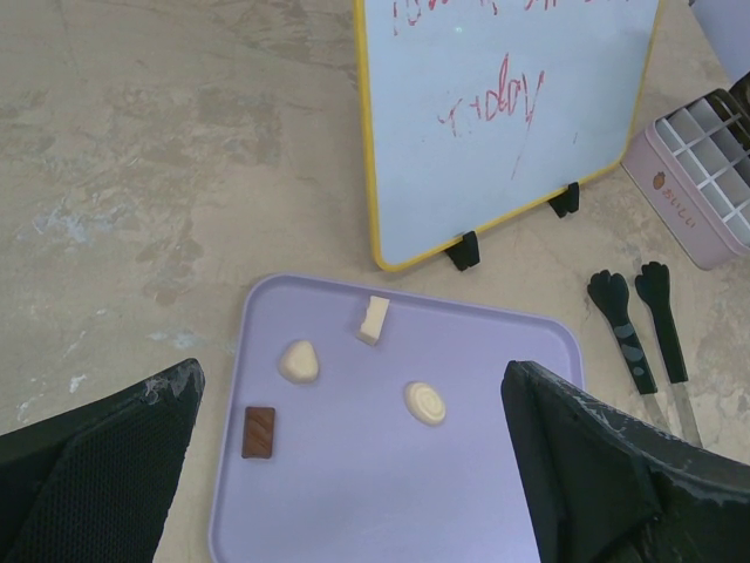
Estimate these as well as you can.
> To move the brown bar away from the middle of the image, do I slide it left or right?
Left.
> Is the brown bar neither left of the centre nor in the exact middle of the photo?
No.
